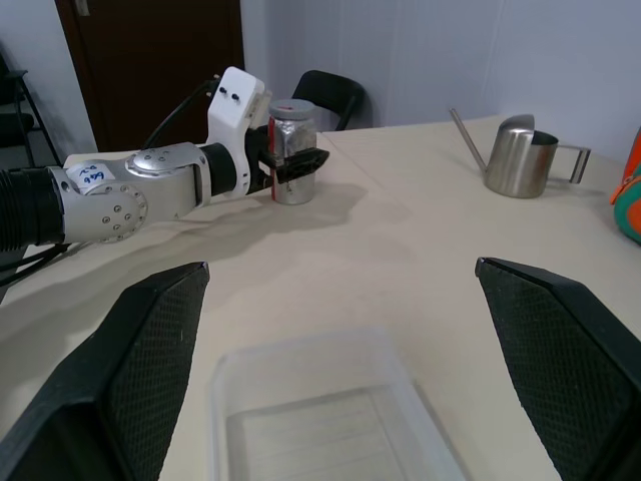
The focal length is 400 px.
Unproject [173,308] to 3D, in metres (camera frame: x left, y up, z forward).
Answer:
(0.028, -0.014, 0.078)

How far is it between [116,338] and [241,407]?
0.640ft

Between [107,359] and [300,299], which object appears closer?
[107,359]

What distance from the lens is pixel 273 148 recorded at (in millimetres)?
404

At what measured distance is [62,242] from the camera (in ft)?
0.965

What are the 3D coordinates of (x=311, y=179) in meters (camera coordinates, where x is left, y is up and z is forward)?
(0.003, 0.068, 0.446)

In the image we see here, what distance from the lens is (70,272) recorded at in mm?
340

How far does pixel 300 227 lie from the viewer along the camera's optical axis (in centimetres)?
40.9

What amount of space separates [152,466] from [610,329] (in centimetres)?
8.1

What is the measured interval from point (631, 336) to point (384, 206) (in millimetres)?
401

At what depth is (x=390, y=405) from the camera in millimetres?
240

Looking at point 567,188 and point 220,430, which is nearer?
point 220,430

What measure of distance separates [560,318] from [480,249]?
1.126 ft

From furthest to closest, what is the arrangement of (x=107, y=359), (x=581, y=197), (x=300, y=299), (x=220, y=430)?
(x=581, y=197), (x=300, y=299), (x=220, y=430), (x=107, y=359)

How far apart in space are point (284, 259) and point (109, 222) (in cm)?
14.8

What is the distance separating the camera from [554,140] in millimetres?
461

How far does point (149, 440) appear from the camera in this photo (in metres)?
0.067

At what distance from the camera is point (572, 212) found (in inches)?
17.98

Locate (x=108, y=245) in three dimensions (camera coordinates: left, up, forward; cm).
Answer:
(19.7, -0.5, 37.5)

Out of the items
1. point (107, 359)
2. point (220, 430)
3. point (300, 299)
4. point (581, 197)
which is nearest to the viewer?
point (107, 359)

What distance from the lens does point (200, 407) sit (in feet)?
0.778

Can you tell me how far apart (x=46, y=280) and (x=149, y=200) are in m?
0.115

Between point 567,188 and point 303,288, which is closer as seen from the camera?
point 303,288
